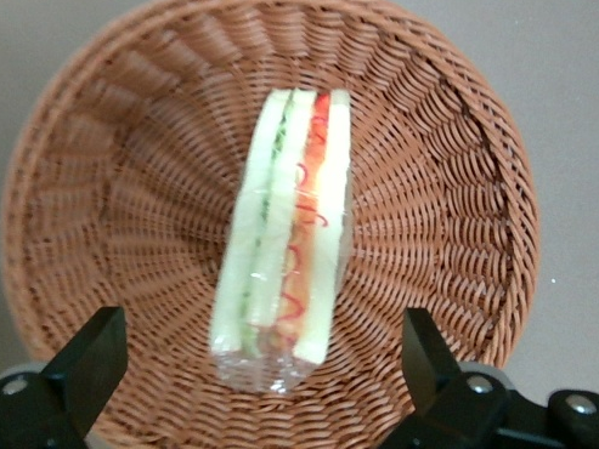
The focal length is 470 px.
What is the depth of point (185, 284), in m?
0.297
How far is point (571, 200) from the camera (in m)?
0.316
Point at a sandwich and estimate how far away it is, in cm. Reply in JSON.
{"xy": [289, 231], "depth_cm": 20.8}
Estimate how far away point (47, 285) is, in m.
0.267
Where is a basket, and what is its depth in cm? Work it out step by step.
Position in the image: (106, 146)
Edge pixels: (3, 212), (537, 212)
Apparent span = 537 - 3 = 534 px
Physical span ≈ 29.0 cm
Distance from the camera = focal length * physical span / apparent span = 470 * 29.0 / 534 = 25.5 cm
